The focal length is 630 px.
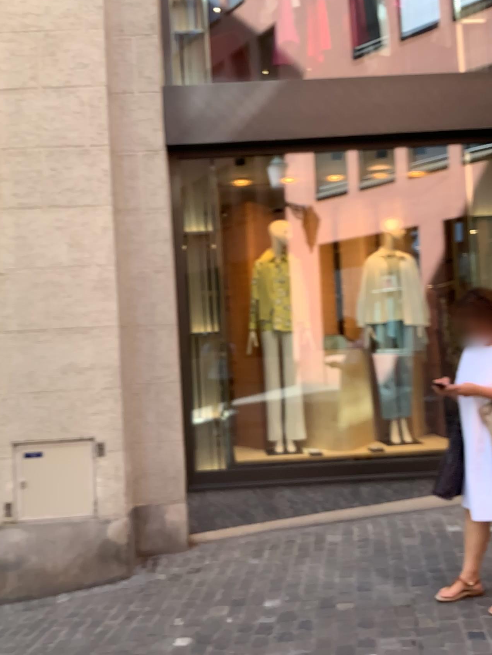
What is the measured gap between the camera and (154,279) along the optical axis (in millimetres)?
4608

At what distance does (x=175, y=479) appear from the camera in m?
4.65

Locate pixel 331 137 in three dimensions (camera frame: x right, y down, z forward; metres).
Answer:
(0.66, -1.46, 4.84)

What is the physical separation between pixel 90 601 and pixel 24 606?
48cm

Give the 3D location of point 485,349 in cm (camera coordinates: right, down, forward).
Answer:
(116, 10, 303)

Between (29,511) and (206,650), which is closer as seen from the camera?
(206,650)

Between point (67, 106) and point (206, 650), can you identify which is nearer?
point (206, 650)

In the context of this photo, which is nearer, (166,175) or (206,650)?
(206,650)

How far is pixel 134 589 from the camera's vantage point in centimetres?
397

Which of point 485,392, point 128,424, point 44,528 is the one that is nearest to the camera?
point 485,392

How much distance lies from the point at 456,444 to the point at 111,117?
10.6ft

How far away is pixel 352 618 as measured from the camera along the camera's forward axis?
126 inches

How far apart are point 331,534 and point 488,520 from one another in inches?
66.4

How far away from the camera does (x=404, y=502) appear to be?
4.82 meters

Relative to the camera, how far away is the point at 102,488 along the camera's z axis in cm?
429

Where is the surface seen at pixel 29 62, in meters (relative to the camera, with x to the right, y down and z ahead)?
(-1.55, -1.90, 4.51)

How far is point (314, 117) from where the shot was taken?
487 centimetres

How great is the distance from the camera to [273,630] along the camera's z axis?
3.19 m

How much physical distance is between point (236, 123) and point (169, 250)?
3.58ft

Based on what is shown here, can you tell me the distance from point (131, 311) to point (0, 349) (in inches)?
36.8

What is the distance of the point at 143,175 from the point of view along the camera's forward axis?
4.62 m

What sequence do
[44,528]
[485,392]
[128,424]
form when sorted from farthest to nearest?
[128,424] → [44,528] → [485,392]

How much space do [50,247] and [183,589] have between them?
2.45 m
